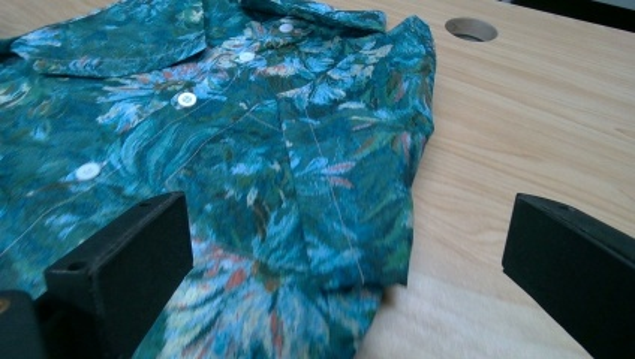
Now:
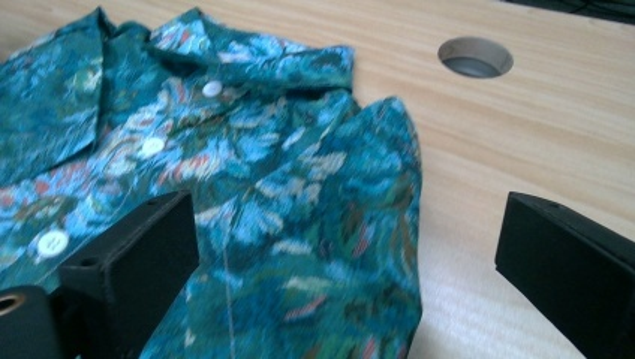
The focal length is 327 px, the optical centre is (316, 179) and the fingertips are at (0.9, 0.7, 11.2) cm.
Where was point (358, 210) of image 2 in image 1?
[399, 74]
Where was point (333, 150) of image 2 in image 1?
[384, 44]
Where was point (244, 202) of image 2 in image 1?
[318, 84]
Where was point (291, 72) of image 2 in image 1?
[344, 20]
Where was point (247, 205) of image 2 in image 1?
[320, 85]
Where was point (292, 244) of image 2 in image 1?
[352, 104]
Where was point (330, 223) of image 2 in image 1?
[379, 86]
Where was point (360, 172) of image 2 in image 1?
[401, 53]
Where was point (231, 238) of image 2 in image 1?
[309, 103]
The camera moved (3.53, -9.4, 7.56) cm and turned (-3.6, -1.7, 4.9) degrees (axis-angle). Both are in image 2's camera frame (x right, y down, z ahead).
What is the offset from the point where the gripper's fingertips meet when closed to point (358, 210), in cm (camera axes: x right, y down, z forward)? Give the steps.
In image 1: (399, 74)
Lens distortion: small
With the camera's turn undone = (399, 74) rotated by (3.6, 1.7, -4.9) degrees = (401, 43)
Shift in y = 43 - 210 = -167 px
Pixels from centre = 43 - 179 = -136 px
Depth = (focal length * move down - pixels from centre * move ahead) / shift = (327 * (-9.4) - (-136) * 7.56) / (-167) = (-3073.8 - (-1028.16)) / (-167) = -2045.64 / (-167) = 12.2 cm
Right of the camera = (x - centre x) * depth / focal length = (358 - 316) * 12.2 / 327 = 1.6 cm
Down from the camera = (y - centre y) * depth / focal length = (210 - 179) * 12.2 / 327 = 1.2 cm
From the fingertips = (right, down, depth) - fingertips = (1.6, 1.2, 12.2) - (0.9, 0.7, 11.2) = (0.7, 0.5, 1.0) cm
Would the fingertips close on that exact spot? maybe
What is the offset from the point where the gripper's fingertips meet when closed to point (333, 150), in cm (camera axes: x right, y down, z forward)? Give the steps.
In image 1: (384, 44)
Lens distortion: small
With the camera's turn undone = (384, 44) rotated by (3.6, 1.7, -4.9) degrees = (383, 12)
Shift in y = 12 - 150 = -138 px
Pixels from centre = 12 - 179 = -167 px
Depth = (focal length * move down - pixels from centre * move ahead) / shift = (327 * (-9.4) - (-167) * 7.56) / (-138) = (-3073.8 - (-1262.52)) / (-138) = -1811.28 / (-138) = 13.1 cm
Right of the camera = (x - centre x) * depth / focal length = (333 - 316) * 13.1 / 327 = 0.7 cm
Down from the camera = (y - centre y) * depth / focal length = (150 - 179) * 13.1 / 327 = -1.2 cm
From the fingertips = (right, down, depth) - fingertips = (0.7, -1.2, 13.1) - (0.9, 0.7, 11.2) = (-0.2, -1.9, 1.9) cm
Would the fingertips close on that exact spot? no
